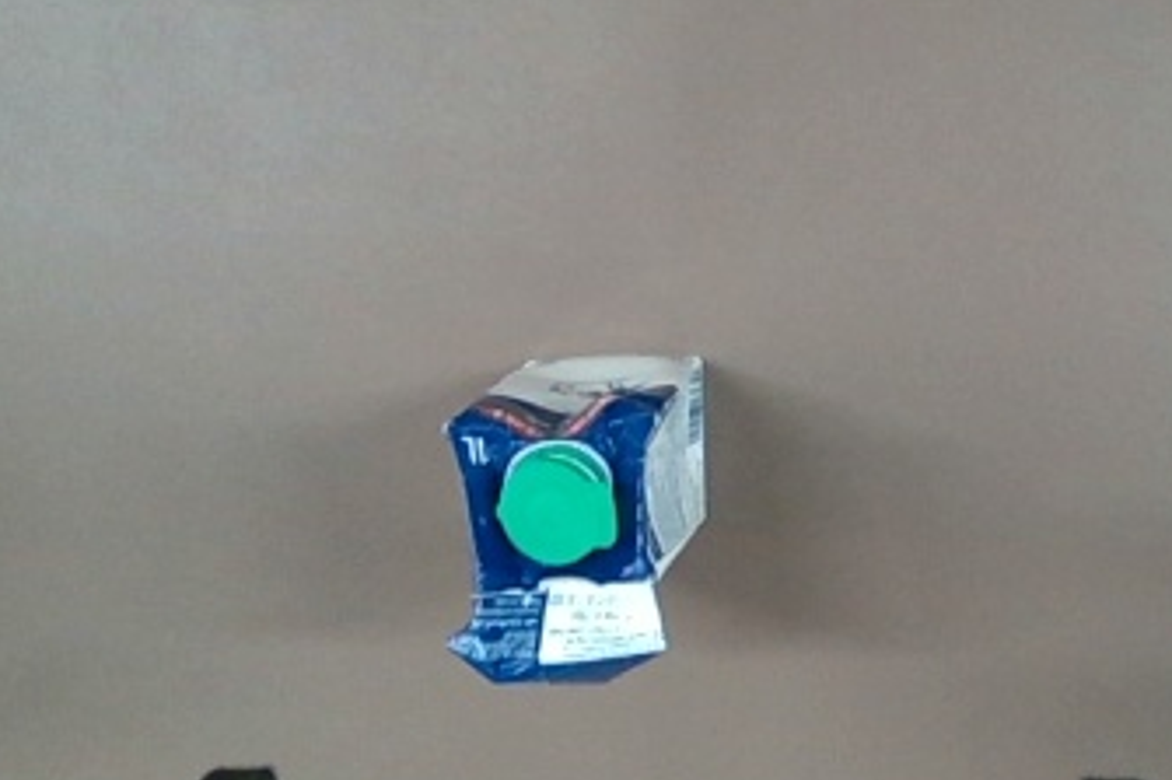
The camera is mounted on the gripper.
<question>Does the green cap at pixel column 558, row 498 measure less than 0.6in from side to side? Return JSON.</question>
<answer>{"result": false}</answer>
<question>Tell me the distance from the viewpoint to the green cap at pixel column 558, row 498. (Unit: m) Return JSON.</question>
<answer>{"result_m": 0.374}</answer>
